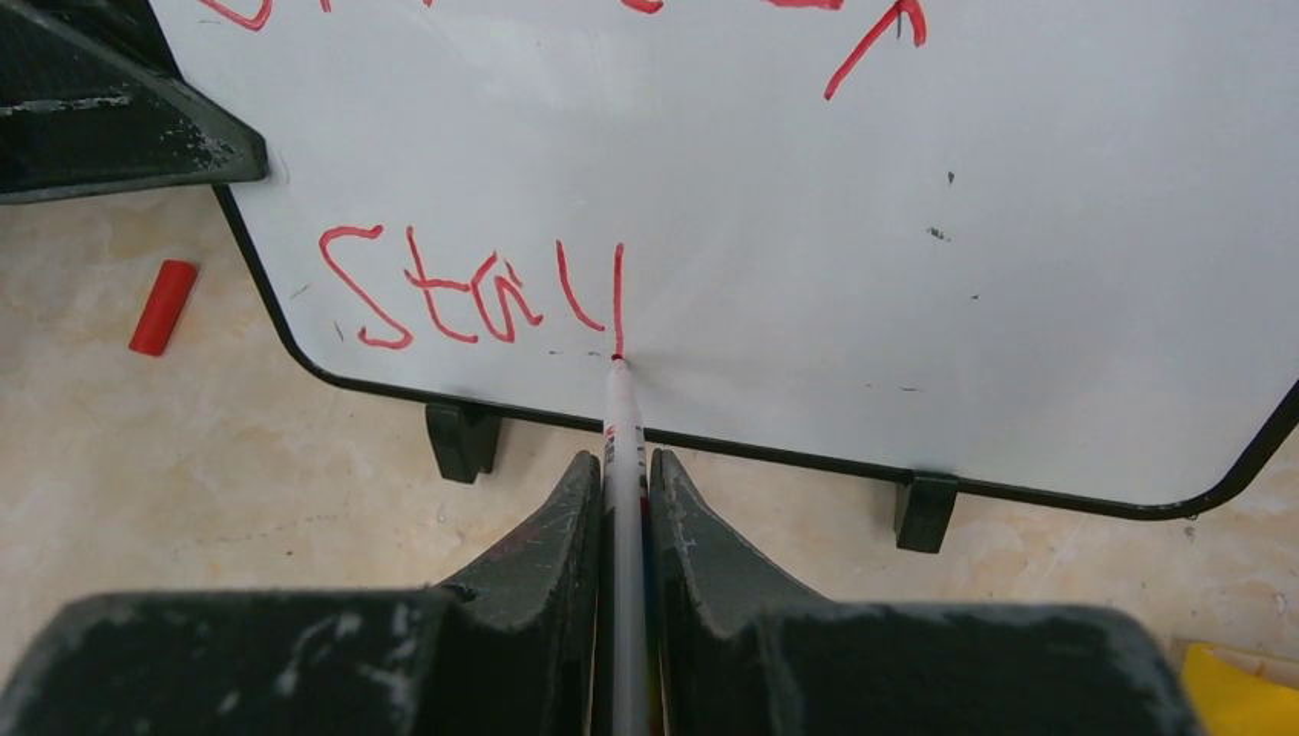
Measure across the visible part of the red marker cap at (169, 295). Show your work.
True size ≈ 4.3 cm
Opposite edges: (145, 354), (184, 259)
Size in pixels = √((184 - 145)² + (354 - 259)²) = 103 px
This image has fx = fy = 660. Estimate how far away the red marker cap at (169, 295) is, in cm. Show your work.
Depth = focal length × true size / size in pixels = 660 × 4.3 / 103 = 27.6 cm
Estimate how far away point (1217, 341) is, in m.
0.151
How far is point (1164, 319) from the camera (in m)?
0.152
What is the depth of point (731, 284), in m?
0.177
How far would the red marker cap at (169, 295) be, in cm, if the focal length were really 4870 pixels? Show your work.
Depth = focal length × true size / size in pixels = 4870 × 4.3 / 103 = 203.3 cm
